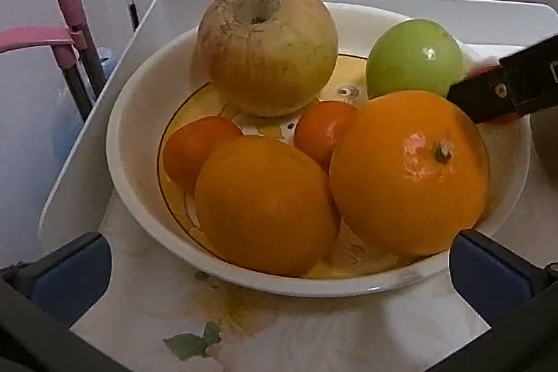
the orange at pixel (411, 161)_width ... 5.9 cm
which farther the orange at pixel (411, 161) vs the white tray ... the white tray
depth to the white ceramic bowl ... 29.0 cm
